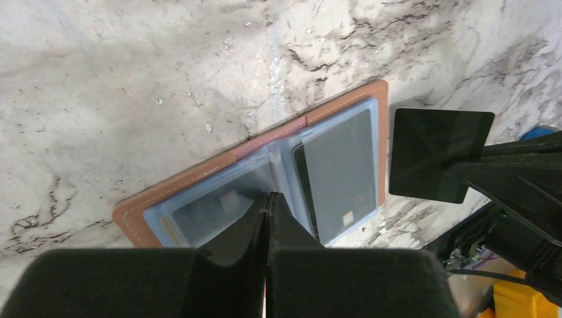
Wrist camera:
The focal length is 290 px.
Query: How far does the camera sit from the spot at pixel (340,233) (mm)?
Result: 204
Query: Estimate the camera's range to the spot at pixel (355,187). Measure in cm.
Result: 19.2
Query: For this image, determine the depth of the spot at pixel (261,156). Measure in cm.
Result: 14.6
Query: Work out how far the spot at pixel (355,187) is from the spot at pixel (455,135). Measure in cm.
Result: 7.1
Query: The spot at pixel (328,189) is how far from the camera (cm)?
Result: 17.8
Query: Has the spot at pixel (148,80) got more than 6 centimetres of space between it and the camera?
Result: yes
